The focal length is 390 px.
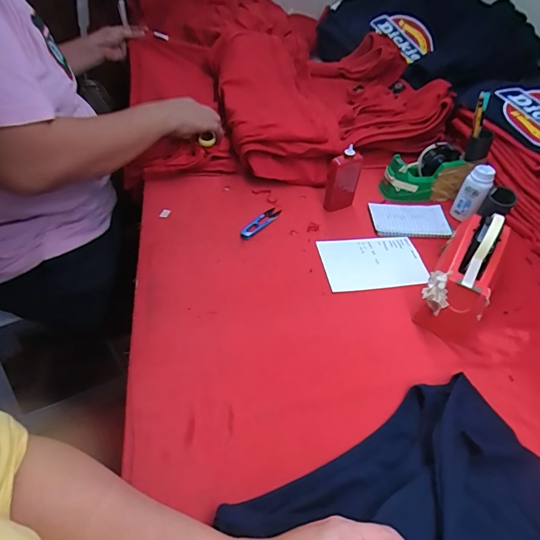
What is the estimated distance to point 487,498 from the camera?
375 millimetres

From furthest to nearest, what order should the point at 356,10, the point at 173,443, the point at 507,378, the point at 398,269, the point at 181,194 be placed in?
the point at 356,10, the point at 181,194, the point at 398,269, the point at 507,378, the point at 173,443

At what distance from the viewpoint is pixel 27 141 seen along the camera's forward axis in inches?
19.77

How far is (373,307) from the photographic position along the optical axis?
568mm

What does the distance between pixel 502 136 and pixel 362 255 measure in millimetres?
358

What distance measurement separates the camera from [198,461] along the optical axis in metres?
0.41

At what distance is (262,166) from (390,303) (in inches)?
13.83

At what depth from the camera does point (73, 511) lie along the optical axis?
280mm

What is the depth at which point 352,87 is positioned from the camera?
97.1 cm

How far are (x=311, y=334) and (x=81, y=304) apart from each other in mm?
462

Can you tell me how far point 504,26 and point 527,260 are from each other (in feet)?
2.29

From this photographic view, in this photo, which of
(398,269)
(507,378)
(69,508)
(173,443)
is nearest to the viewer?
(69,508)

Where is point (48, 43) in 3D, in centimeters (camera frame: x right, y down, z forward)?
(-33.6, -34.3, 58.6)

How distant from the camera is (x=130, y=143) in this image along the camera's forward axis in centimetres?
59.9

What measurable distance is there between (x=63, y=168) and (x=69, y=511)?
46.0 centimetres

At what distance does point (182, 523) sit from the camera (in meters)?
0.28

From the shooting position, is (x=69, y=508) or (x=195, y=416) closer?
(x=69, y=508)

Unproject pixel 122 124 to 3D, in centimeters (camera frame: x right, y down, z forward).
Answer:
(-23.2, -22.8, 60.6)

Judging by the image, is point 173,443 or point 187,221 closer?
point 173,443

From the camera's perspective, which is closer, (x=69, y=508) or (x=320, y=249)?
(x=69, y=508)

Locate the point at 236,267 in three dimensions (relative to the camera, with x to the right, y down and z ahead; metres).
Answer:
(-0.052, -0.004, 0.597)

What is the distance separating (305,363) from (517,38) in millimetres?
1040

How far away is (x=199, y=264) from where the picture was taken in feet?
1.97
